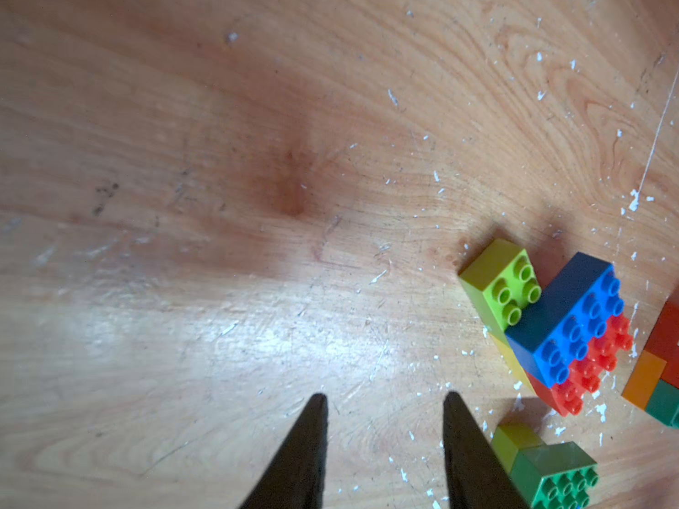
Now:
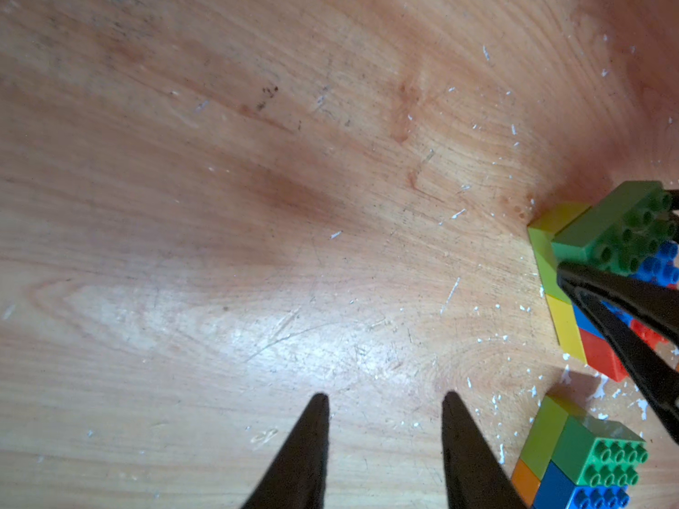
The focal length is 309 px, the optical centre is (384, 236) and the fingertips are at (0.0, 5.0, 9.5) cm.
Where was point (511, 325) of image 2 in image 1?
[453, 372]
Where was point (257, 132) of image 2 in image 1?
[99, 240]
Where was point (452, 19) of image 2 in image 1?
[344, 66]
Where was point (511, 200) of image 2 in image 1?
[441, 250]
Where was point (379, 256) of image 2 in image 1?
[287, 340]
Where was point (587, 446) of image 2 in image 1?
[535, 483]
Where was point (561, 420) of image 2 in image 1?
[512, 453]
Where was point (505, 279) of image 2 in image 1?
[442, 329]
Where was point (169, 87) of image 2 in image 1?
out of view
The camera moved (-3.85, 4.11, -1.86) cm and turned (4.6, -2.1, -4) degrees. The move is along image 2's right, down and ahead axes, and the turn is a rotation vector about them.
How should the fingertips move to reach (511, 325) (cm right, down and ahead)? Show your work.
Match in image 1: (453, 372)
Lens distortion: small
Corrected for the turn = (453, 372) rotated by (-4.6, 2.1, 4) degrees = (457, 409)
Disparity in y = 409 - 325 = 84 px
Pixels from centre = 409 - 236 = 173 px
Depth = (focal length * move down - pixels from centre * move ahead) / disparity = (309 * 4.11 - 173 * (-1.86)) / 84 = (1269.99 - (-321.78)) / 84 = 1591.77 / 84 = 18.9 cm
Right of the camera ~ 7.8 cm
Down from the camera ~ 5.2 cm
Offset = (right, down, depth) - fingertips = (7.8, 5.2, 18.9) - (0.0, 5.0, 9.5) = (7.8, 0.2, 9.4) cm
Between the fingers? no
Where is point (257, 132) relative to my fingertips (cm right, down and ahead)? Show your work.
Match in image 1: (99, 240)
Lens distortion: small
Corrected for the turn = (99, 240) rotated by (-4.6, 2.1, 4) degrees = (118, 245)
Disparity in x = 118 - 257 = -139 px
Pixels from centre = 118 - 384 = -266 px
Depth = (focal length * move right - pixels from centre * move ahead) / disparity = (309 * (-3.85) - (-266) * (-1.86)) / (-139) = (-1189.65 - 494.76) / (-139) = -1684.41 / (-139) = 12.1 cm
Right of the camera ~ -5.0 cm
Down from the camera ~ -3.8 cm
Offset = (right, down, depth) - fingertips = (-5.0, -3.8, 12.1) - (0.0, 5.0, 9.5) = (-5.0, -8.8, 2.6) cm
Between the fingers? no
